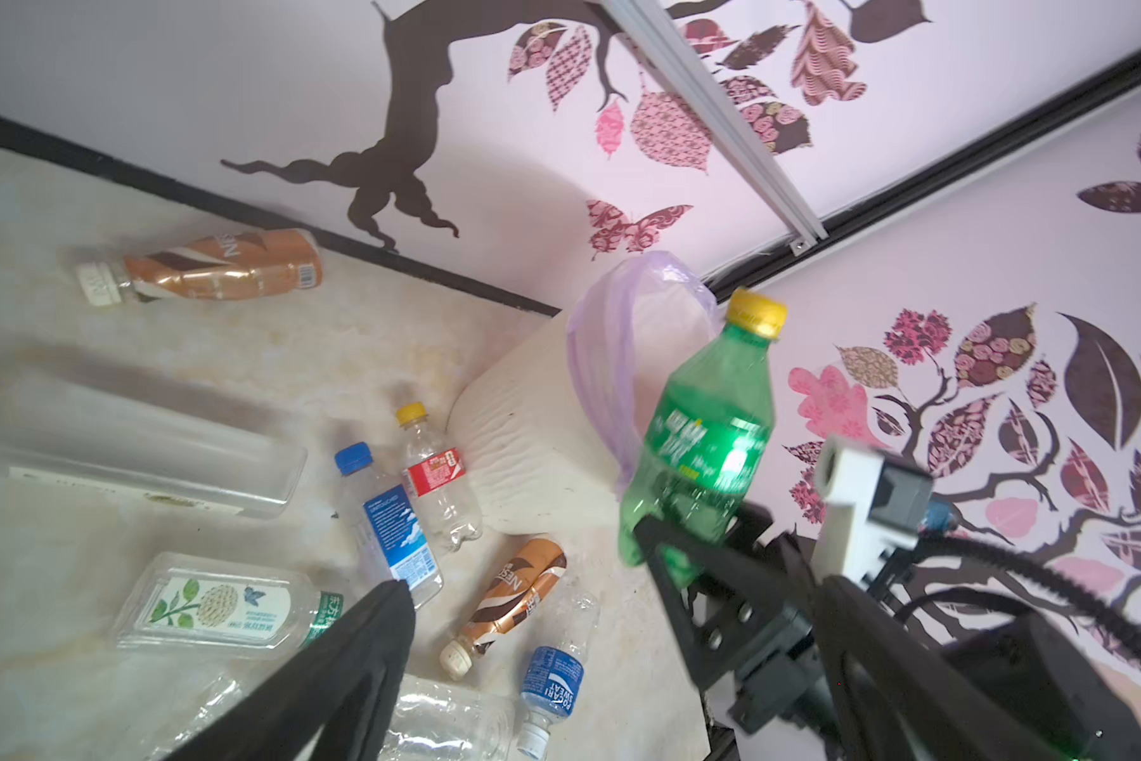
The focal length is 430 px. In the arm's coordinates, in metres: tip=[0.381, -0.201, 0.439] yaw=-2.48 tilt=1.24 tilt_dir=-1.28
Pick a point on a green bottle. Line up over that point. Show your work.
Green bottle: pixel (711, 426)
Where the gripper would land: (209, 666)
Error right in the image ≈ 0.097 m
Error up in the image ≈ 0.083 m
Image right, in the arm's axes = (cos(yaw), sin(yaw)) = (cos(-2.48), sin(-2.48)) = (-0.789, -0.614)
Image up, in the arm's axes = (-sin(yaw), cos(yaw)) = (0.614, -0.789)
Move = error right × image right + error up × image up = 0.097 × (-0.789, -0.614) + 0.083 × (0.614, -0.789) = (-0.026, -0.125) m
Goal = tip + move = (0.381, -0.201) + (-0.026, -0.125) = (0.355, -0.326) m
Distance to move = √((-0.026)² + (-0.125)²) = 0.128 m
Lined up before moving (within 0.02 m)? 0.128 ≥ 0.02, so no
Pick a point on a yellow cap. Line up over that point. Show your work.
Yellow cap: pixel (753, 312)
Where the gripper would land: (209, 666)
Error right in the image ≈ 0.092 m
Error up in the image ≈ 0.128 m
Image right, in the arm's axes = (cos(yaw), sin(yaw)) = (cos(-2.48), sin(-2.48)) = (-0.789, -0.614)
Image up, in the arm's axes = (-sin(yaw), cos(yaw)) = (0.614, -0.789)
Move = error right × image right + error up × image up = 0.092 × (-0.789, -0.614) + 0.128 × (0.614, -0.789) = (0.006, -0.157) m
Goal = tip + move = (0.381, -0.201) + (0.006, -0.157) = (0.387, -0.358) m
Distance to move = √(0.006² + (-0.157)²) = 0.157 m
Lined up before moving (within 0.02 m)? 0.157 ≥ 0.02, so no
